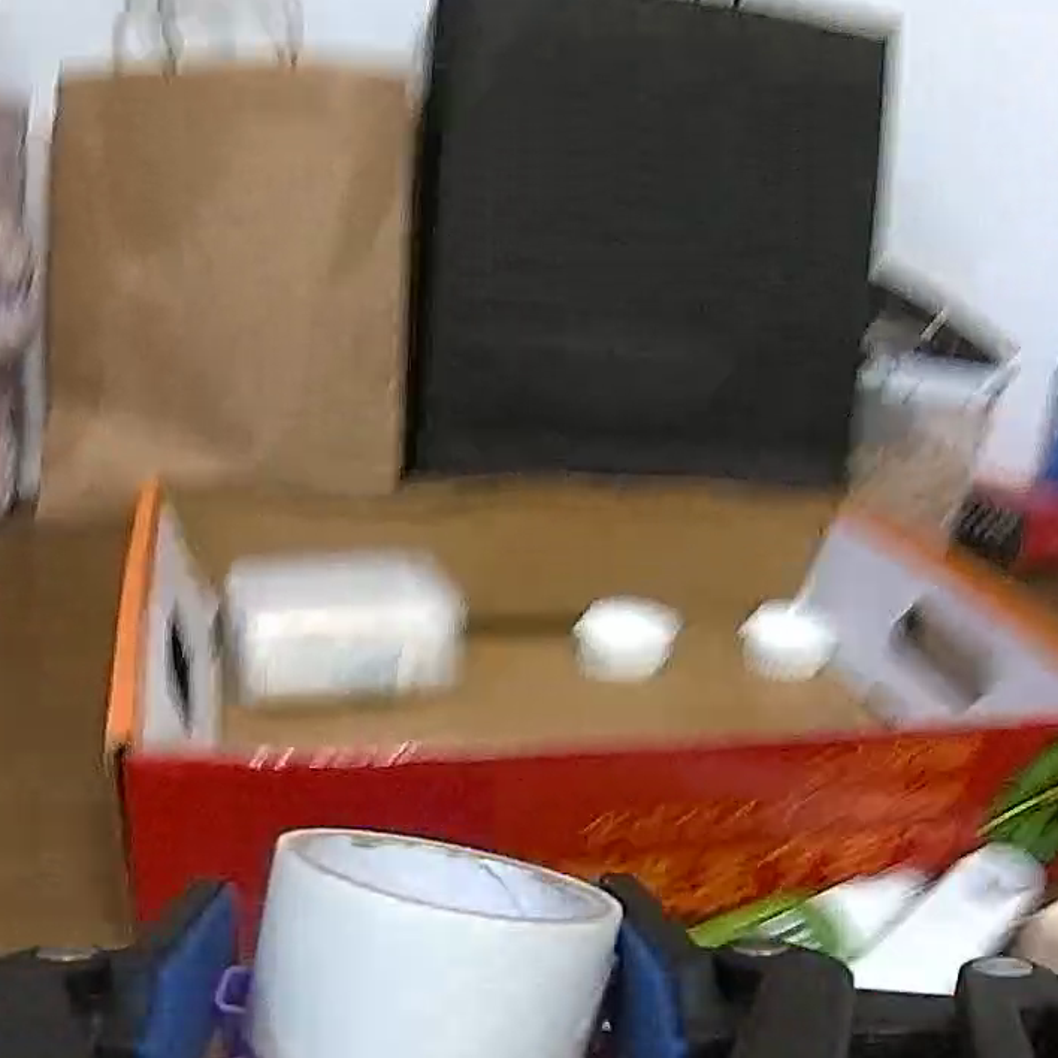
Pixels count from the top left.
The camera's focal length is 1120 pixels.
When handing tools across in bottom-to-top image order, which of the white tape roll or the pale rectangular pack passes over last?
[a] the white tape roll [b] the pale rectangular pack
[b] the pale rectangular pack
Is there more horizontal room between the pale rectangular pack and the left edge of the photo than between it and the right edge?
[a] no [b] yes
[a] no
Does the pale rectangular pack come after or before the image centre in a right-to-left scan?
[a] before [b] after
[b] after
